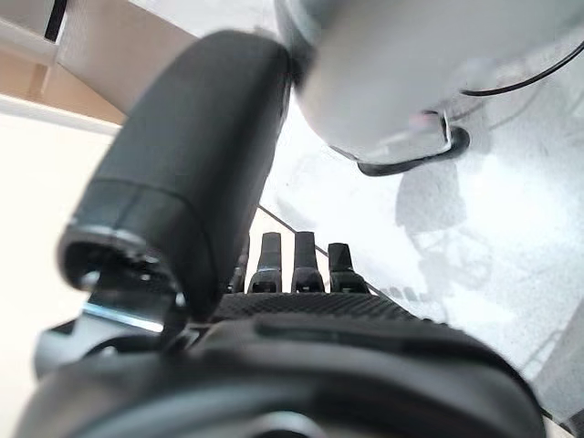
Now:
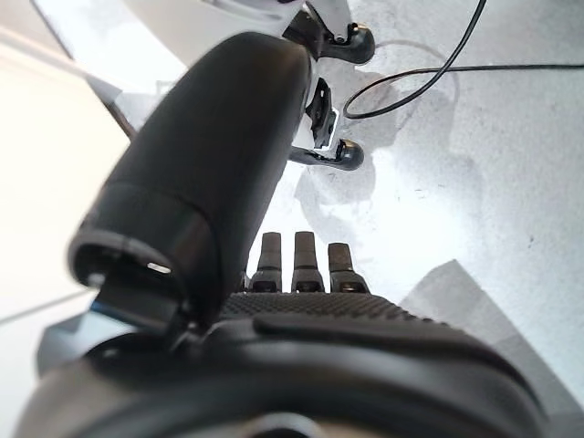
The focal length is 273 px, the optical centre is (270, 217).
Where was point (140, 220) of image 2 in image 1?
on the gripper
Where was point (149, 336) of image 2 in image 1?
on the gripper
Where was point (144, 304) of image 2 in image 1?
on the gripper
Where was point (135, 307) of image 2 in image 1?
on the gripper
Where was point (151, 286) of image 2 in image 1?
on the gripper
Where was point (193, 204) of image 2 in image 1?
on the gripper
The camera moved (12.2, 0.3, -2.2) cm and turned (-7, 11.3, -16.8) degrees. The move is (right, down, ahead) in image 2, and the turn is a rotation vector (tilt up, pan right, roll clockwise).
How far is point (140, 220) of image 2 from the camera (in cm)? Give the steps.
Match in image 1: it moves with the camera, so can't triangulate
Depth by eye ~ 4.8 cm
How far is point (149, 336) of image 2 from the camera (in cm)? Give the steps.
Match in image 1: it moves with the camera, so can't triangulate
Depth by eye ~ 4.8 cm
